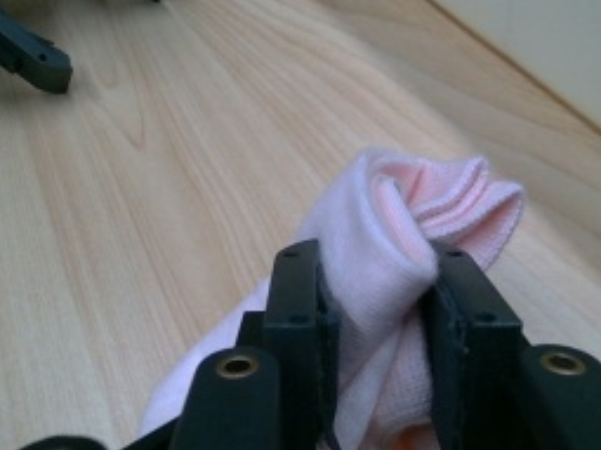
> Find the distance between the spot at (x=425, y=175) and the camera. Report lengths in m. Leave out the unit.
0.107
> In terms of distance to the camera, which is greater: the spot at (x=8, y=107) or the spot at (x=265, y=135)?
spot at (x=8, y=107)
> Of the spot at (x=111, y=147) and the spot at (x=17, y=375), which sits deeper in the scene?
spot at (x=111, y=147)
> Distance from camera: which is greater, the spot at (x=342, y=71) or the spot at (x=265, y=272)?
spot at (x=342, y=71)
